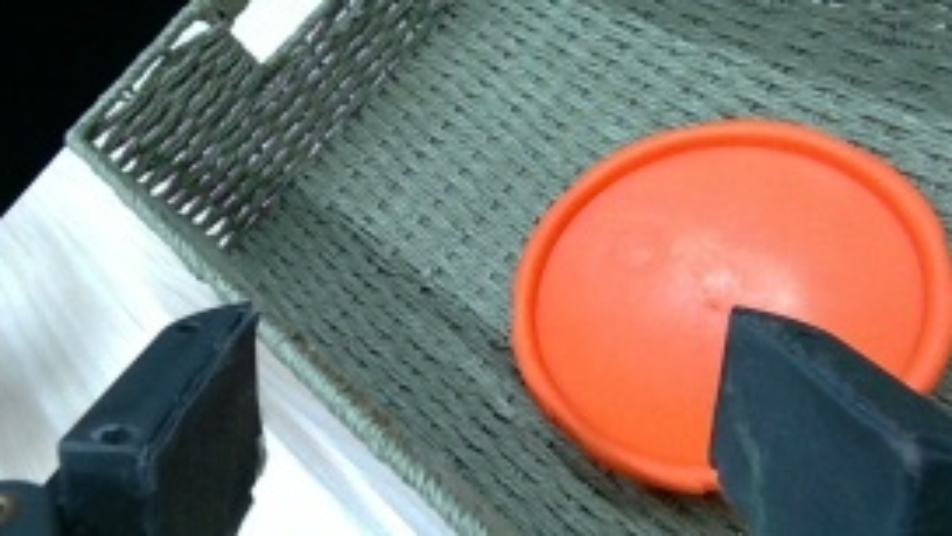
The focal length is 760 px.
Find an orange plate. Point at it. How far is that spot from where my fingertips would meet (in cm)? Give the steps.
Where the fingertips would meet: at (472, 342), depth ≈ 11.2 cm
Orange plate: at (740, 211), depth ≈ 28.9 cm
Forward = object depth − fingertip depth = 28.9 − 11.2 = 17.7 cm
Right of the fingertips ≈ 11.6 cm
Down from the fingertips ≈ -3.9 cm
Distance = √(forward² + right² + down²) = √(17.7² + 11.6² + (-3.9)²) = 21.5 cm
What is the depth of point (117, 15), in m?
0.699
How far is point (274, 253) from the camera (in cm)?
40.8
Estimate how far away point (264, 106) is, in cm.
38.6
